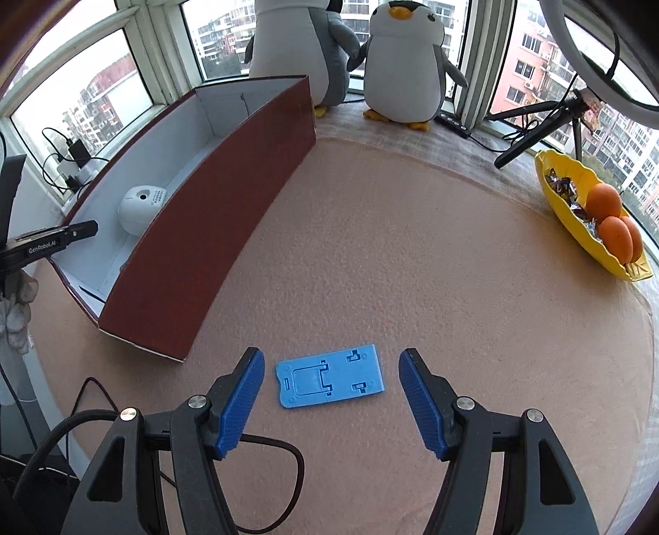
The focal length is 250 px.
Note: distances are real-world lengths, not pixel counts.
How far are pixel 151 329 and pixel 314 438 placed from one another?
0.471 ft

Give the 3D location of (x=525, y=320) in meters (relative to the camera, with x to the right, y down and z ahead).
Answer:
(0.187, 0.033, 0.191)

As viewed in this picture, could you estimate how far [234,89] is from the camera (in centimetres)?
24.7

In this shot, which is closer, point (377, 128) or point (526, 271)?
point (526, 271)

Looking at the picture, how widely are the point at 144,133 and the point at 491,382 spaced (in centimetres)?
46.4

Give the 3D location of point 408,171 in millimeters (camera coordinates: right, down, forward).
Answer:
(94, -138, 275)

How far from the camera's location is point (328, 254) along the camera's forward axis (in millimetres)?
230

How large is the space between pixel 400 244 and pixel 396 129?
221mm

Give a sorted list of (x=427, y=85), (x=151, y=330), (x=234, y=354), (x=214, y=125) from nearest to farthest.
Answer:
1. (x=151, y=330)
2. (x=234, y=354)
3. (x=427, y=85)
4. (x=214, y=125)

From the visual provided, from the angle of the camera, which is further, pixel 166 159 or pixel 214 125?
pixel 214 125

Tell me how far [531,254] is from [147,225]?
0.44 m

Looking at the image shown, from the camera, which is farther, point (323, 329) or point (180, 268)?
point (323, 329)

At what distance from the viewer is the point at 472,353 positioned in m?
0.18

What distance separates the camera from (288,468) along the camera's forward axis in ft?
0.51

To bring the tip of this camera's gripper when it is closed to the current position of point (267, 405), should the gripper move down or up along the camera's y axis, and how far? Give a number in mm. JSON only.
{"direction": "down", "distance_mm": 56}

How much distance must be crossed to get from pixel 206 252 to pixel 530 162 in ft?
1.62

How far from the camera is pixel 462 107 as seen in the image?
312 mm

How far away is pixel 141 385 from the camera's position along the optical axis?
18.2 centimetres

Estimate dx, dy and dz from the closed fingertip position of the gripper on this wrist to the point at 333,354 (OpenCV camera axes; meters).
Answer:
(0.001, 0.015, 0.057)

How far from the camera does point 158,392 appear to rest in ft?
0.59

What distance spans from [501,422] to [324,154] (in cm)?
32.3

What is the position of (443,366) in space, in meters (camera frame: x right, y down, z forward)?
(0.090, 0.064, 0.182)

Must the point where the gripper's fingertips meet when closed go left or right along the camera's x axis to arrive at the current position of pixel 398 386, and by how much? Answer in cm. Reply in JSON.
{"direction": "right", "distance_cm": 5.1}

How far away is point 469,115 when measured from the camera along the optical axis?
11.97 inches

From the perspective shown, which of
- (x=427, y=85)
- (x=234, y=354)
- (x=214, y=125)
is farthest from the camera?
(x=214, y=125)

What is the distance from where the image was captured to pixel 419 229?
23.9 cm

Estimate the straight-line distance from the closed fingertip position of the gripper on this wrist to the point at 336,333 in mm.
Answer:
70
